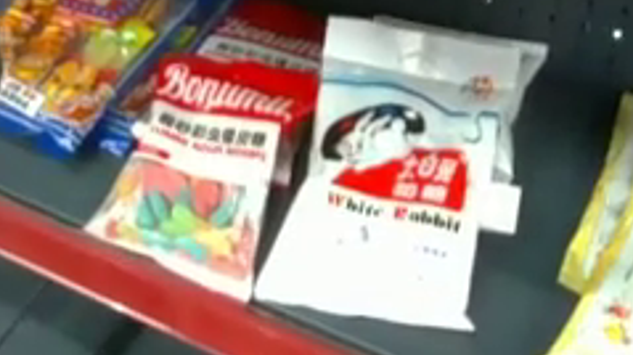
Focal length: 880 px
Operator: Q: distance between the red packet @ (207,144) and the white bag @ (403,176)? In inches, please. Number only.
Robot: 5.4
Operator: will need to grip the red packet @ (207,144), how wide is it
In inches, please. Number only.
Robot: 4.0
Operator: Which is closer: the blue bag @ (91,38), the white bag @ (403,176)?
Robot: white bag
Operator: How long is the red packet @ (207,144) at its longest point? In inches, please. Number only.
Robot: 6.3
